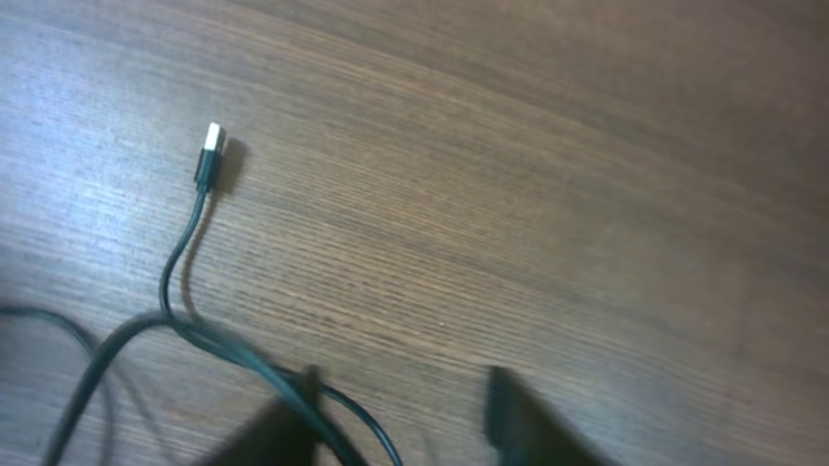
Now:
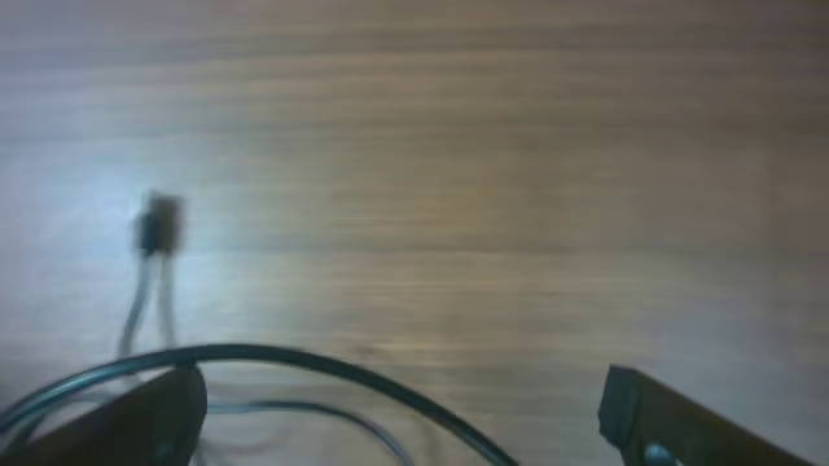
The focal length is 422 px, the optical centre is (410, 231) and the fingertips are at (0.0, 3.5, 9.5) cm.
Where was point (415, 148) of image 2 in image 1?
[480, 173]
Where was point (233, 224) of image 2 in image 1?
[290, 184]
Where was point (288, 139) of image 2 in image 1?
[364, 124]
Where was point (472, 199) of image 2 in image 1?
[515, 233]
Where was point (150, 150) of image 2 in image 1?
[231, 90]
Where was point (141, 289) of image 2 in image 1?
[194, 223]
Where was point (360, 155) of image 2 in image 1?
[428, 162]
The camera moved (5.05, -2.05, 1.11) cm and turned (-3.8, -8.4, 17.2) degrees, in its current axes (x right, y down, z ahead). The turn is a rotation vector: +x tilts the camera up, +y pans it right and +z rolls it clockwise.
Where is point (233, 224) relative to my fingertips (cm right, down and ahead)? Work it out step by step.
Match in image 1: (290, 184)
Lens distortion: small
With the camera's turn undone = (290, 184) rotated by (3.8, 8.4, -17.2) degrees = (341, 185)
Parallax in x = 341 - 233 = 108 px
Pixels from centre = 341 - 410 = -69 px
Depth = (focal length * move right - pixels from centre * move ahead) / parallax = (422 * 5.05 - (-69) * 1.11) / 108 = (2131.1 - (-76.59)) / 108 = 2207.69 / 108 = 20.4 cm
Right of the camera = (x - centre x) * depth / focal length = (233 - 410) * 20.4 / 422 = -8.6 cm
Down from the camera = (y - centre y) * depth / focal length = (224 - 231) * 20.4 / 422 = -0.3 cm
Offset = (right, down, depth) - fingertips = (-8.6, -0.3, 20.4) - (0.0, 3.5, 9.5) = (-8.6, -3.8, 10.9) cm
If I closed now, would that point be between the fingertips? no
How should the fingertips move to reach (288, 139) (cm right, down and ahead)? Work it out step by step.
Match in image 1: (364, 124)
Lens distortion: small
With the camera's turn undone = (364, 124) rotated by (3.8, 8.4, -17.2) degrees = (391, 105)
Parallax in x = 391 - 288 = 103 px
Pixels from centre = 391 - 410 = -19 px
Depth = (focal length * move right - pixels from centre * move ahead) / parallax = (422 * 5.05 - (-19) * 1.11) / 103 = (2131.1 - (-21.09)) / 103 = 2152.19 / 103 = 20.9 cm
Right of the camera = (x - centre x) * depth / focal length = (288 - 410) * 20.9 / 422 = -6.0 cm
Down from the camera = (y - centre y) * depth / focal length = (139 - 231) * 20.9 / 422 = -4.6 cm
Offset = (right, down, depth) - fingertips = (-6.0, -4.6, 20.9) - (0.0, 3.5, 9.5) = (-6.0, -8.1, 11.4) cm
If I closed now, would that point be between the fingertips? no
